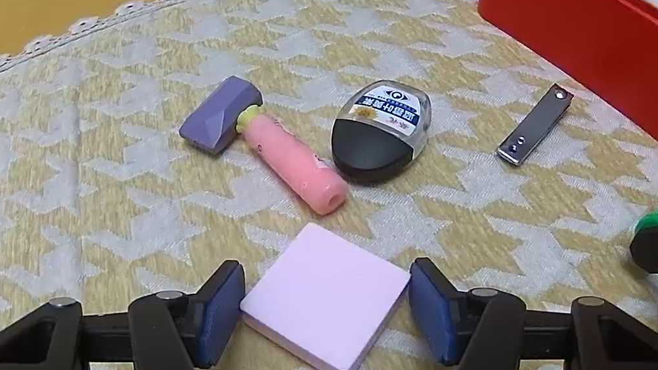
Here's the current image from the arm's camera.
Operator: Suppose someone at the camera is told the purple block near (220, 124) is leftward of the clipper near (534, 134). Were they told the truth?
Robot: Yes
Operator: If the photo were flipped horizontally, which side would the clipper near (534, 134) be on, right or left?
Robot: Left
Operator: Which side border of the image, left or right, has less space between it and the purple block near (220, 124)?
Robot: Left
